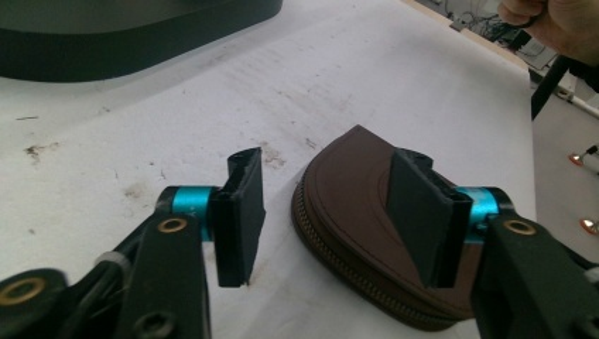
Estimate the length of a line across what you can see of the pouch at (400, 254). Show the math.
Actual size: about 10.1 cm
Opposite edges: (315, 156), (459, 321)
Size in pixels = sqrt((459 - 315)^2 + (321 - 156)^2) = 219 px
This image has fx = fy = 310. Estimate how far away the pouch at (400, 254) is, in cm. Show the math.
Distance from the camera = focal length * actual size / size in pixels = 310 * 10.1 / 219 = 14.3 cm
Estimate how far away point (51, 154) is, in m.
0.145
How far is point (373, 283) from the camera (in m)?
0.134
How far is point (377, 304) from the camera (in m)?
0.143
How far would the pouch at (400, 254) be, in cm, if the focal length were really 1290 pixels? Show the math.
Distance from the camera = focal length * actual size / size in pixels = 1290 * 10.1 / 219 = 59.5 cm
